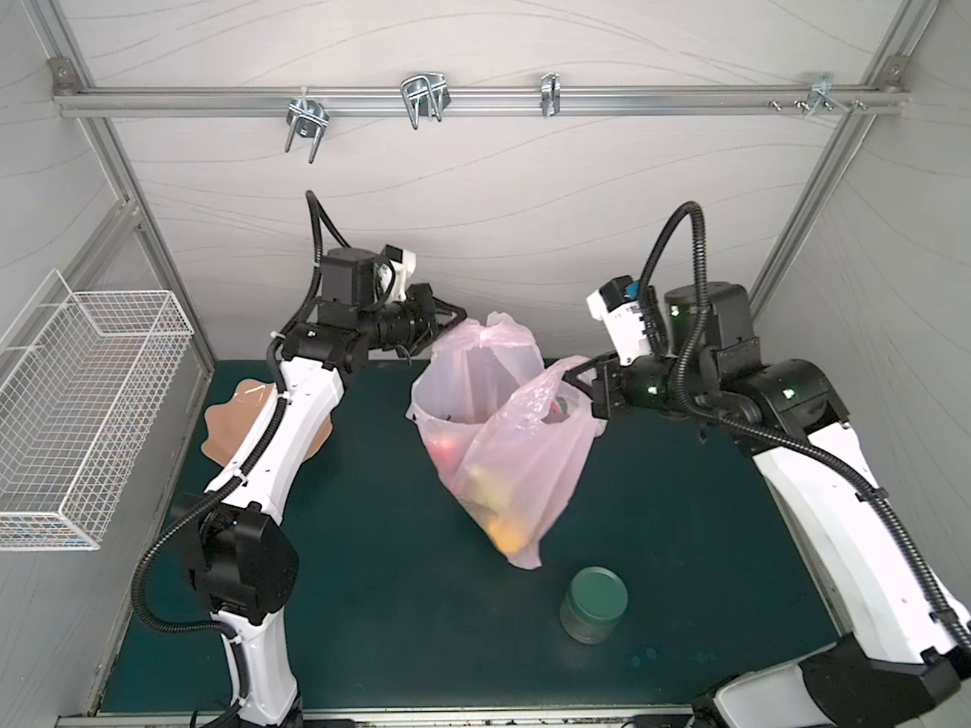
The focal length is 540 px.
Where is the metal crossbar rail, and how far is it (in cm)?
(793, 98), 81.7 cm
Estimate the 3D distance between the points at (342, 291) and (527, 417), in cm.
28.1
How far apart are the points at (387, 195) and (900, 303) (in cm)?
82.7
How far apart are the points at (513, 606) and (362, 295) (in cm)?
55.6
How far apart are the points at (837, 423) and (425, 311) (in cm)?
45.9
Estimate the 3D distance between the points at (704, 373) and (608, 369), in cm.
10.7
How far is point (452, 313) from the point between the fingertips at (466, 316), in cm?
2.3
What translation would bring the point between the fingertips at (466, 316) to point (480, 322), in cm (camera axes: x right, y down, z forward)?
1.8, 1.3, -3.0
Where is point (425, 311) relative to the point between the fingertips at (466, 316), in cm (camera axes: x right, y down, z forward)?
-5.7, 0.9, -8.3
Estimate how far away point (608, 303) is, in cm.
59.6
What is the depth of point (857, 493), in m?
0.424
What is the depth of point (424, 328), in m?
0.704
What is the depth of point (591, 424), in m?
0.740
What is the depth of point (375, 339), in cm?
69.1
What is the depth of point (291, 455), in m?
0.538
